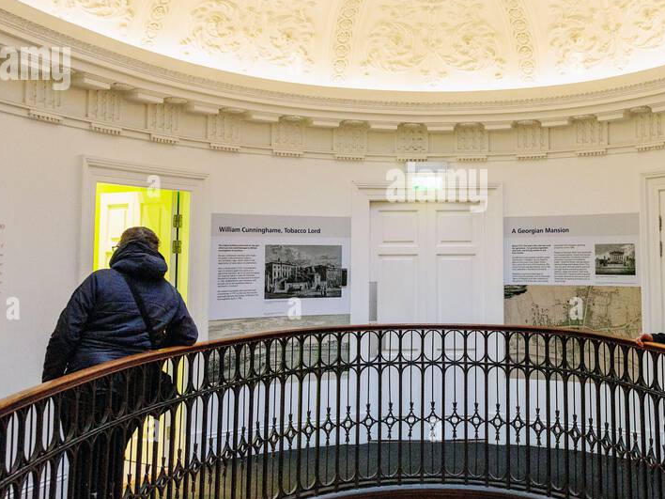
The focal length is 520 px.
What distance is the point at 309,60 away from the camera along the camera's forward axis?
21.8 ft

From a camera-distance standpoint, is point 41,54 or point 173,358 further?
point 41,54

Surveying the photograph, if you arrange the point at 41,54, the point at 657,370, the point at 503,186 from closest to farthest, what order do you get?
the point at 657,370 → the point at 41,54 → the point at 503,186

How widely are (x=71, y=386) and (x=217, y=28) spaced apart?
15.1ft

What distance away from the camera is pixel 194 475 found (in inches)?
169

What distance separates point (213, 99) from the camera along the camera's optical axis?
6.11 metres

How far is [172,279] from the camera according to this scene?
6.58m

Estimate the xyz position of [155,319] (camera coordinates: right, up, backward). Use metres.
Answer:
(-1.15, -0.47, -3.88)

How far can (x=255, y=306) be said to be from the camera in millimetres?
6477

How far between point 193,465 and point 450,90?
5.00m

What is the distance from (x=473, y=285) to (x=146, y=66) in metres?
4.40

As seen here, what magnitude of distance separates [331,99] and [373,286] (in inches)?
94.4

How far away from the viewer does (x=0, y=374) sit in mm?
5063

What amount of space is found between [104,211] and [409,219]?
452cm

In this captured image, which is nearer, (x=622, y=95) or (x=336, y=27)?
(x=622, y=95)

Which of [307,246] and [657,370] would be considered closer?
[657,370]

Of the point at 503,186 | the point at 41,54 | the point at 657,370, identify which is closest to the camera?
the point at 657,370

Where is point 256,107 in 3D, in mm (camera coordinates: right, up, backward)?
(-808, 1654, -6254)

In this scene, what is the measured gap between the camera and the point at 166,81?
585 cm

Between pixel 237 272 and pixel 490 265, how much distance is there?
3.06 meters

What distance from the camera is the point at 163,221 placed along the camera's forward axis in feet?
22.8

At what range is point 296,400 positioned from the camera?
22.3 feet

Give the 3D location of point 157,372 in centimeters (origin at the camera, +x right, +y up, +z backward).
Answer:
(-112, -82, -384)
